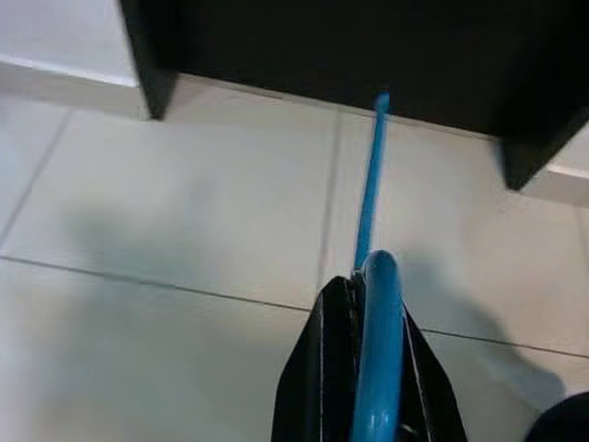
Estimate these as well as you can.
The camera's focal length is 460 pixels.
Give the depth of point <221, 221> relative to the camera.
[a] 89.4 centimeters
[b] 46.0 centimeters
a

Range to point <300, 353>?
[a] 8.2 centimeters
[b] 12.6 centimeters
a

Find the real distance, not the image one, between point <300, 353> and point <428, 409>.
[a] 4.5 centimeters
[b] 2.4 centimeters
b

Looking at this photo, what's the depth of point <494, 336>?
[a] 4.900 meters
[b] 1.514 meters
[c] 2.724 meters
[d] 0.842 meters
d

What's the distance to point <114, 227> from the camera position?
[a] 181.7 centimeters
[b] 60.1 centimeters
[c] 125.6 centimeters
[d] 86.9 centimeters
d

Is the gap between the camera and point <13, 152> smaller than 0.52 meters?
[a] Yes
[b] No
b

